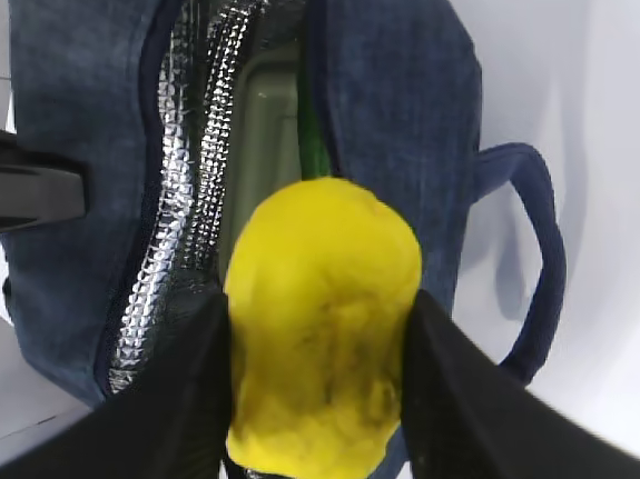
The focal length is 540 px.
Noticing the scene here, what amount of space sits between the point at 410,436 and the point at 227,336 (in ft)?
0.137

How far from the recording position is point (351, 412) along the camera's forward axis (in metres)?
0.108

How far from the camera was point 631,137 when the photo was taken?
0.260 meters

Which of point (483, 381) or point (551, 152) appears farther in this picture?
point (551, 152)

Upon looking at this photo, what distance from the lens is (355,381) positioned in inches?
4.25

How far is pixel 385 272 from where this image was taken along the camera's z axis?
0.105m

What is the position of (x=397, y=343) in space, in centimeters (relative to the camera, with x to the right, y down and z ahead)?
(1.6, 2.1, 11.0)

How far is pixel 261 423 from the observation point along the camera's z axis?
10.7 centimetres

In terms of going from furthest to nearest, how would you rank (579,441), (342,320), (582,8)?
(582,8), (342,320), (579,441)

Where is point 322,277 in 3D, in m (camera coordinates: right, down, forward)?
(0.000, 0.007, 0.102)

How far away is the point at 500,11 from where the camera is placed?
0.284 meters

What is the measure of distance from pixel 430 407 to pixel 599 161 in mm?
220

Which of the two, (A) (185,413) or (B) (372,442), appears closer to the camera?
(A) (185,413)

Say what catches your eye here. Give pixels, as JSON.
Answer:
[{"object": "pale green box", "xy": [265, 135]}]

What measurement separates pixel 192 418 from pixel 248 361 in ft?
0.084

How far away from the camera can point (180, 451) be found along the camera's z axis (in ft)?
0.247

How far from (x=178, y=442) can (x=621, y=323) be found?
0.839 ft

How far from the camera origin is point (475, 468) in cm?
6.9
